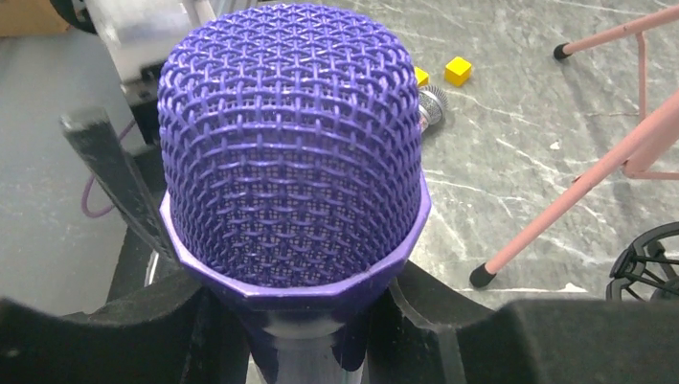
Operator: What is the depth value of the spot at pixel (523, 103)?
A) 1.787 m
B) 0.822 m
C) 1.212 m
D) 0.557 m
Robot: D)
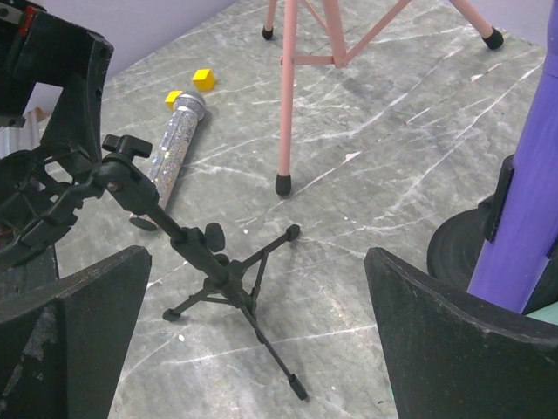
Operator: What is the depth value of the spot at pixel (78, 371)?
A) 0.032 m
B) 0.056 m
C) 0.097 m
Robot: C)
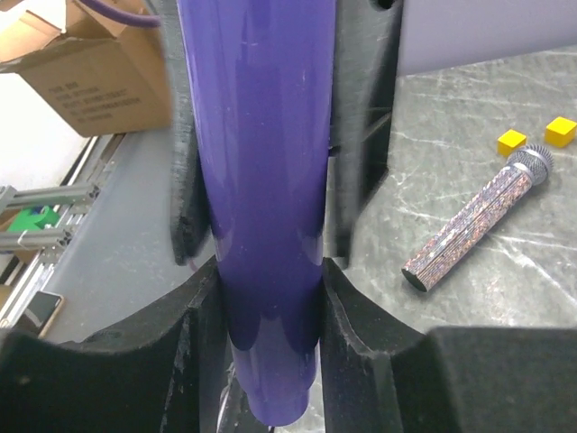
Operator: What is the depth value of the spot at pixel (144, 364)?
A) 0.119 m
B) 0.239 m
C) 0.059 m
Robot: C)
